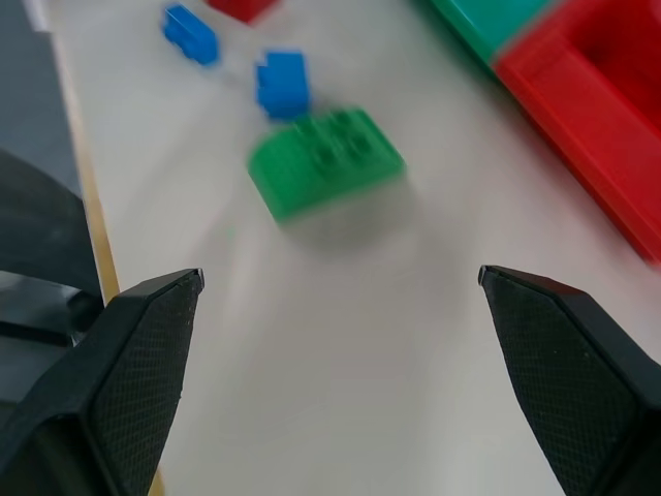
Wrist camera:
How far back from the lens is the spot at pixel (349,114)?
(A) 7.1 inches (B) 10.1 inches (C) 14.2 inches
(A)
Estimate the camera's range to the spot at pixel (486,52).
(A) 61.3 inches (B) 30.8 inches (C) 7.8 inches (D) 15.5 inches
(C)
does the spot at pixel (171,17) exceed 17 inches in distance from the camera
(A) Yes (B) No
(B)
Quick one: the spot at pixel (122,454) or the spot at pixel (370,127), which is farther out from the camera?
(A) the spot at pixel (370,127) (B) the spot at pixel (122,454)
(A)
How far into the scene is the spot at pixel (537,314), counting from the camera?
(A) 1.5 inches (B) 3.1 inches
(B)
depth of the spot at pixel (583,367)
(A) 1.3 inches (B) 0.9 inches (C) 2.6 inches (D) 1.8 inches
(C)
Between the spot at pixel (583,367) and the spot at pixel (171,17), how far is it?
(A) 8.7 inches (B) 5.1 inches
(A)
